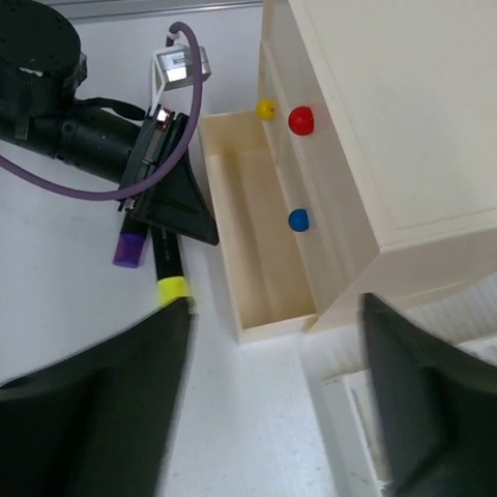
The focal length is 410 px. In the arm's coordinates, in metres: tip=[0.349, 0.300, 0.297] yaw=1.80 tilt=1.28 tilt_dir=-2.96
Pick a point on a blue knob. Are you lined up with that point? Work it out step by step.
Blue knob: at (299, 220)
Going straight down, the gripper lands at: (243, 381)
Offset right in the image ≈ 0.035 m
Offset up in the image ≈ 0.111 m
Image right, in the arm's axes = (cos(yaw), sin(yaw)) = (cos(1.80), sin(1.80)) = (-0.227, 0.974)
Image up, in the arm's axes = (-sin(yaw), cos(yaw)) = (-0.974, -0.227)
Move = offset right * image right + offset up * image up = 0.035 * (-0.227, 0.974) + 0.111 * (-0.974, -0.227) = (-0.116, 0.009) m
Target = tip + move = (0.349, 0.300) + (-0.116, 0.009) = (0.233, 0.309) m
Distance to move = sqrt((-0.116)^2 + 0.009^2) = 0.116 m
Lined up (within 0.02 m)? 0.116 >= 0.02, so no
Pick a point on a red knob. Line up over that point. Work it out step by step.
Red knob: at (301, 118)
Going straight down, the gripper lands at: (243, 381)
Offset right in the image ≈ 0.023 m
Offset up in the image ≈ 0.142 m
Image right, in the arm's axes = (cos(yaw), sin(yaw)) = (cos(1.80), sin(1.80)) = (-0.227, 0.974)
Image up, in the arm's axes = (-sin(yaw), cos(yaw)) = (-0.974, -0.227)
Move = offset right * image right + offset up * image up = 0.023 * (-0.227, 0.974) + 0.142 * (-0.974, -0.227) = (-0.144, -0.010) m
Target = tip + move = (0.349, 0.300) + (-0.144, -0.010) = (0.205, 0.290) m
Distance to move = sqrt((-0.144)^2 + (-0.010)^2) = 0.144 m
Lined up before the move (within 0.02 m)? 0.144 >= 0.02, so no
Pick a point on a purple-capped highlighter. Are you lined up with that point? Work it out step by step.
Purple-capped highlighter: at (134, 230)
Going straight down, the gripper lands at: (243, 381)
Offset right in the image ≈ -0.119 m
Offset up in the image ≈ 0.148 m
Image right, in the arm's axes = (cos(yaw), sin(yaw)) = (cos(1.80), sin(1.80)) = (-0.227, 0.974)
Image up, in the arm's axes = (-sin(yaw), cos(yaw)) = (-0.974, -0.227)
Move = offset right * image right + offset up * image up = -0.119 * (-0.227, 0.974) + 0.148 * (-0.974, -0.227) = (-0.117, -0.150) m
Target = tip + move = (0.349, 0.300) + (-0.117, -0.150) = (0.232, 0.150) m
Distance to move = sqrt((-0.117)^2 + (-0.150)^2) = 0.190 m
Lined up (within 0.02 m)? 0.190 >= 0.02, so no
